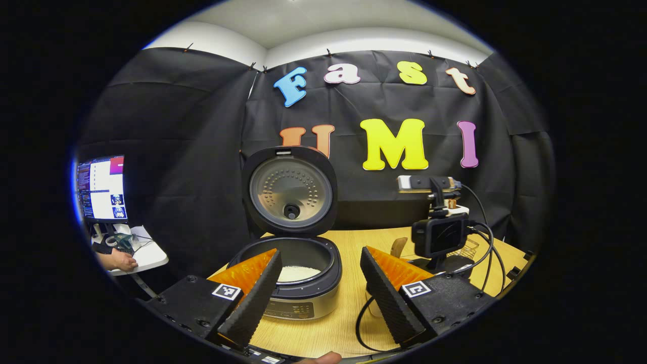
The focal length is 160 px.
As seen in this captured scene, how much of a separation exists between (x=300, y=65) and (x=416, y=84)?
0.78 meters

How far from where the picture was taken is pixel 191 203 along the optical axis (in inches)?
25.15

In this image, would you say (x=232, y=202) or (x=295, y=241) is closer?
(x=295, y=241)

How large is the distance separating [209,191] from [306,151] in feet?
2.43

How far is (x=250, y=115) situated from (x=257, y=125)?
0.12m

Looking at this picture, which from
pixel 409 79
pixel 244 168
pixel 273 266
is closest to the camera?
pixel 273 266

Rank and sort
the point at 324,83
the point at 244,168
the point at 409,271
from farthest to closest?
the point at 324,83
the point at 244,168
the point at 409,271

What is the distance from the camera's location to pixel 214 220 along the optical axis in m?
0.74

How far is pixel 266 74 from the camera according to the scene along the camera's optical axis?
0.92 m

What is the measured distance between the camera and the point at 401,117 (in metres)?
0.67

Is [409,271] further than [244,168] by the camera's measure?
No

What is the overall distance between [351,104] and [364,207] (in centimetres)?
61.4

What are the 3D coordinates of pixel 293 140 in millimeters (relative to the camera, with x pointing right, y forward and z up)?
(-158, 859, 275)

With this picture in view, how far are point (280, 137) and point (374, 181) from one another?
0.59 m

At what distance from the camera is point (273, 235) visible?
387 mm

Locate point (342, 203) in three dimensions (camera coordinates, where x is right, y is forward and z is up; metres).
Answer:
(0.104, 0.793, -0.116)

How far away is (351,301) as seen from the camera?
0.27 m

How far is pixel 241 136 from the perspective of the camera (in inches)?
35.13

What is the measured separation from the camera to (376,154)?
0.74 metres

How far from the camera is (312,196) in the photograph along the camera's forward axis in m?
0.36

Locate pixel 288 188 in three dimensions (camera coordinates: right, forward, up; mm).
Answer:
(-76, 356, -13)

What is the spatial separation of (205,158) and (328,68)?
3.204 feet

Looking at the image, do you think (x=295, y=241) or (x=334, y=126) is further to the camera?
(x=334, y=126)
